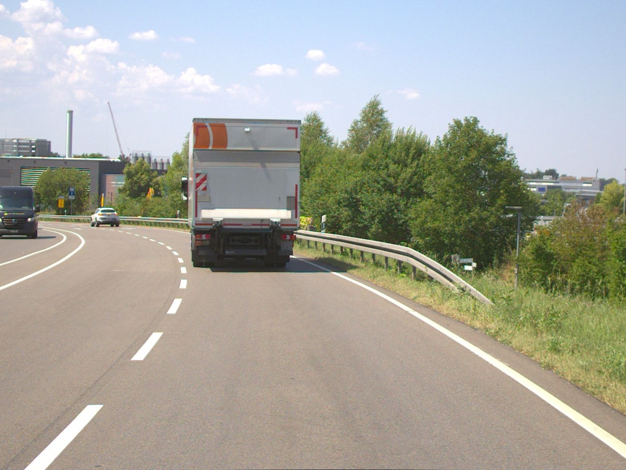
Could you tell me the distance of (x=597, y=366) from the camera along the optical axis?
1312 centimetres

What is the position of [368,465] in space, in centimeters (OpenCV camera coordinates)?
(34, 140, 822)

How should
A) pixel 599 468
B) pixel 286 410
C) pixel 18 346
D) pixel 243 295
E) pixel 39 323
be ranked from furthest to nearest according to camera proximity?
pixel 243 295
pixel 39 323
pixel 18 346
pixel 286 410
pixel 599 468

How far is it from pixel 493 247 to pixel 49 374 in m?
57.8

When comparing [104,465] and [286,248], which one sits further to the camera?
[286,248]

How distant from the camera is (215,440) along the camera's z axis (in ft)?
29.6

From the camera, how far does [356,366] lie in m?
13.4

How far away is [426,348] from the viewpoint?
15.1 meters

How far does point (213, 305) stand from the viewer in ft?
70.5

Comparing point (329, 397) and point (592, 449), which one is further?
point (329, 397)

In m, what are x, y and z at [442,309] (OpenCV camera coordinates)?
(2.00, 1.13, 20.65)

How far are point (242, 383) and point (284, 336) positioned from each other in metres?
4.58

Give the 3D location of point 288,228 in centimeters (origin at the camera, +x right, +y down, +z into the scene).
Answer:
(-56, -14, 3100)

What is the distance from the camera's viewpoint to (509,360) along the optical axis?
14.1 metres

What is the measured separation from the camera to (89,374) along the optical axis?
500 inches

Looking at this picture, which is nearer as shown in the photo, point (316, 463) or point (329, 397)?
point (316, 463)

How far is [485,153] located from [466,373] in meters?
54.9

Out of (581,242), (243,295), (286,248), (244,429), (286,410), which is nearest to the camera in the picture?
(244,429)

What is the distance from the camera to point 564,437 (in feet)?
30.1

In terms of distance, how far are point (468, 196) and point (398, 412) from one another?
57.2 meters

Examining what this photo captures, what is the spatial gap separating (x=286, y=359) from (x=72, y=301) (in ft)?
28.8

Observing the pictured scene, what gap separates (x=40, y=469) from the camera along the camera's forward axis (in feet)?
26.0

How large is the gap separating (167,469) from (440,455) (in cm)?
177
